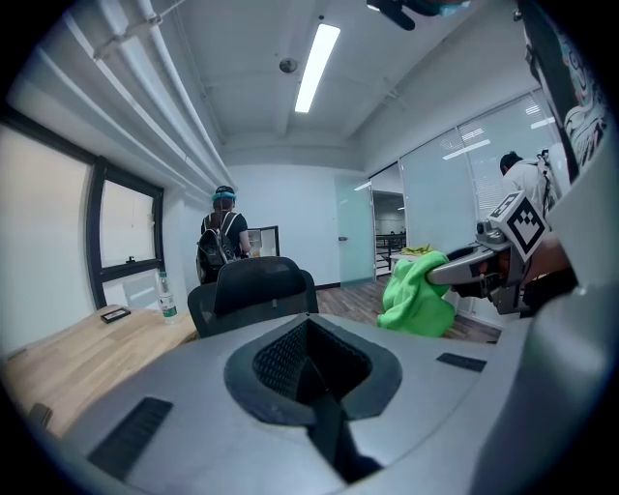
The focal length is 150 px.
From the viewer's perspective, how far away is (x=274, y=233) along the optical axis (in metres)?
1.851

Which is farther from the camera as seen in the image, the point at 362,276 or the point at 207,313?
the point at 362,276

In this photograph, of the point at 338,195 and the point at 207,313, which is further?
the point at 338,195

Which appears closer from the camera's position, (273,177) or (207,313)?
(207,313)

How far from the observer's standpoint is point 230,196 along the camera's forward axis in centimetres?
116.3

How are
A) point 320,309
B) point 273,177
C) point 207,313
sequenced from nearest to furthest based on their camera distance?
point 207,313, point 320,309, point 273,177

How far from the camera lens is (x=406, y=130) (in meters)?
2.043

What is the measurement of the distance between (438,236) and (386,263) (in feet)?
4.888

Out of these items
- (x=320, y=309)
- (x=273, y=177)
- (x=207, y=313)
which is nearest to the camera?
(x=207, y=313)

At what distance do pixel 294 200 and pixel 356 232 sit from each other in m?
1.440

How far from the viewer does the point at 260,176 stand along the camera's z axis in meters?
2.642

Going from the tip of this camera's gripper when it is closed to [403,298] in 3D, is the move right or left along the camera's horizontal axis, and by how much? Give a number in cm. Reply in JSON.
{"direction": "right", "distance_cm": 13.9}

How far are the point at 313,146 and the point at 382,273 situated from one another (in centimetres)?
327.2

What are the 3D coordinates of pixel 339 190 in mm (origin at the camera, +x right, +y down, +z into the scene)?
(635, -1145, 2932)

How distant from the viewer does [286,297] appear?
595 millimetres

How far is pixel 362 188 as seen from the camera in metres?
3.014

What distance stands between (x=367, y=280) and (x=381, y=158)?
2863 millimetres

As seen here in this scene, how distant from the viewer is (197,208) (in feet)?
5.552

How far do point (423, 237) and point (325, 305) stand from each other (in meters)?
2.007

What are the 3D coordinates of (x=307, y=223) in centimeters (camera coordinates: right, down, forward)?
(-5.3, -42.1, 283.6)

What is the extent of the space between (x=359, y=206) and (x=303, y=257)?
162.3 cm

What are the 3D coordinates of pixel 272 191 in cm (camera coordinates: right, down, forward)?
(-72.9, -103.8, 269.5)

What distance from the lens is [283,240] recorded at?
2.769 m

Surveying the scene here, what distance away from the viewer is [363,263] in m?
3.049

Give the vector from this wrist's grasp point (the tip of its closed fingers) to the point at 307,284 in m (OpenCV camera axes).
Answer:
(-0.021, 0.130, 0.551)

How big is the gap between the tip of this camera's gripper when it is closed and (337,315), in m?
1.953

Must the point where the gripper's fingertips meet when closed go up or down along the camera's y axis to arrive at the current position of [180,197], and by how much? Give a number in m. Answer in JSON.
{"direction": "up", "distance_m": 0.639}
